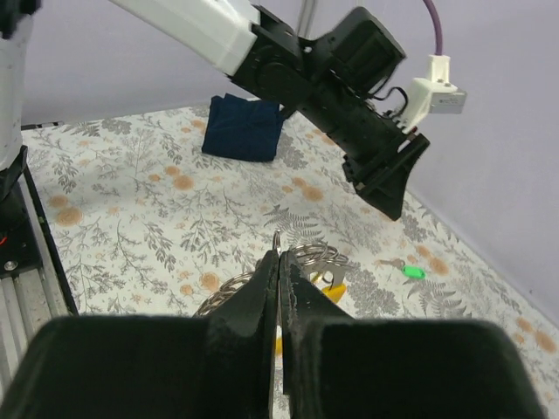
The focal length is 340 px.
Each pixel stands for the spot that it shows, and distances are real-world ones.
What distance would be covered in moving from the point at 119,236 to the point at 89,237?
0.043m

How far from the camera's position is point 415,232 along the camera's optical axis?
0.725 meters

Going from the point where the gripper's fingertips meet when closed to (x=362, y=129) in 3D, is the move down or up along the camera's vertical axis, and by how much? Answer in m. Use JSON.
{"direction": "up", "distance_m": 0.113}

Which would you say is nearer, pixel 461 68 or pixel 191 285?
pixel 191 285

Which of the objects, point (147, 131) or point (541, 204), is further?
point (147, 131)

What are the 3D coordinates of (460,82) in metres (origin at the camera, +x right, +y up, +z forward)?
(0.353, 0.260, 0.670)

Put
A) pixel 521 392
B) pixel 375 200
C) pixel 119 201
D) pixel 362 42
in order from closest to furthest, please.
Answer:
pixel 521 392
pixel 362 42
pixel 375 200
pixel 119 201

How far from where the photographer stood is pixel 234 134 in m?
0.753

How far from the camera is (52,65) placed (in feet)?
2.225

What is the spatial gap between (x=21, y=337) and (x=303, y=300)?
48.9 cm

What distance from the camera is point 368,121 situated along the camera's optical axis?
38.4 cm

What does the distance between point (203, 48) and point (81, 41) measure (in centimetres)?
52.9

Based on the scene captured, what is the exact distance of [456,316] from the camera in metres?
0.602

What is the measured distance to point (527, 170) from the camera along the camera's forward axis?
624 mm

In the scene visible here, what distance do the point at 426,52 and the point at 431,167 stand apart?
243mm

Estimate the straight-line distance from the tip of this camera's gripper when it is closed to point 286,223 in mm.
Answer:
506

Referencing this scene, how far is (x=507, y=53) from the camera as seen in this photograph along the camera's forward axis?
595mm

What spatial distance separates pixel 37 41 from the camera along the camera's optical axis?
0.636m

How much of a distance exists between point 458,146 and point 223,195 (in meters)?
0.498

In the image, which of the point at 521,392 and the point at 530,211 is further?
the point at 530,211

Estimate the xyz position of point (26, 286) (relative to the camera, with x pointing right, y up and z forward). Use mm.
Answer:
(-353, -101, 466)

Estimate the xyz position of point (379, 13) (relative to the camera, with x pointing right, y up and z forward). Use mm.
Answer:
(220, 453, 767)

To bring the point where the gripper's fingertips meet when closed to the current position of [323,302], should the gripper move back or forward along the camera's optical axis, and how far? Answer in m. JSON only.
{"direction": "back", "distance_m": 0.062}

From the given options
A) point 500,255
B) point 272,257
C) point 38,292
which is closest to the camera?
point 272,257

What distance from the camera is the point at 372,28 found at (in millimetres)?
318

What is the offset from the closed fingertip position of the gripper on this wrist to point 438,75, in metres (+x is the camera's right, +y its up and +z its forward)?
(0.172, 0.171, 0.224)

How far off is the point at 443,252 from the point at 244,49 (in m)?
0.584
